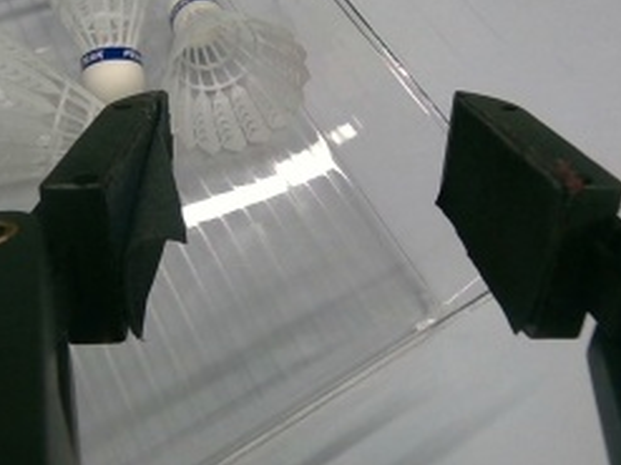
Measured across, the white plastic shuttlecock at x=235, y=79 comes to 6.2 cm.
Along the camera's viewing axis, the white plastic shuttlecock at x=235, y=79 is 25.4 cm out.
